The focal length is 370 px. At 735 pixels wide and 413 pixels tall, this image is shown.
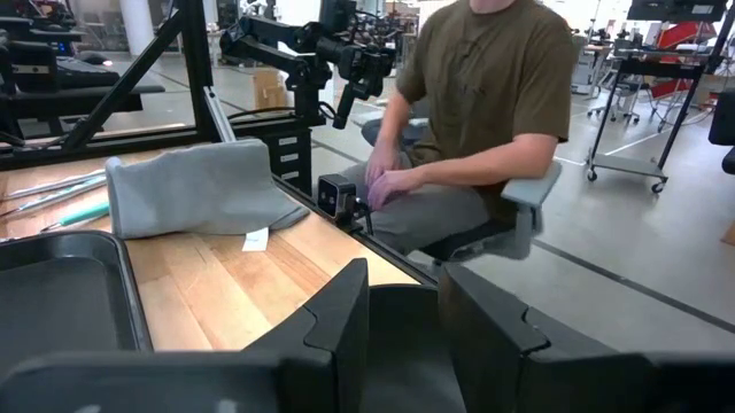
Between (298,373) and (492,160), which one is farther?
(492,160)

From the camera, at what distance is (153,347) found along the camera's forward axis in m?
0.261

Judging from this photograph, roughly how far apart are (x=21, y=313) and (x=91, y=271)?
0.203 feet

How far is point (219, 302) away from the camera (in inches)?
13.16

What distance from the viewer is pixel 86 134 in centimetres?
65.2

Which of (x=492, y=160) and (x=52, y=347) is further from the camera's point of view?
(x=492, y=160)

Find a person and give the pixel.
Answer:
[482,115]

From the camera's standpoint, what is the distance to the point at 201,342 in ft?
0.958

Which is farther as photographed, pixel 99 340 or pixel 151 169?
pixel 151 169

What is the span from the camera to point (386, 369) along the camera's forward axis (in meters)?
0.253

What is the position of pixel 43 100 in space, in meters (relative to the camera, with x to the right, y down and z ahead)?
(-0.819, -0.275, 0.920)

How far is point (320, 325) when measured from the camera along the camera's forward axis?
6.7 centimetres

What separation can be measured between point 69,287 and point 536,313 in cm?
40.9

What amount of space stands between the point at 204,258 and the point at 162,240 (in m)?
0.069

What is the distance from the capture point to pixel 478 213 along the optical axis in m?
0.734

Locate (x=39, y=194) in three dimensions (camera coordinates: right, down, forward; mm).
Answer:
(-463, -22, 514)

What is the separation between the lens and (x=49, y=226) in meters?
0.432

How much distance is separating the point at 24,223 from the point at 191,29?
1.453 feet
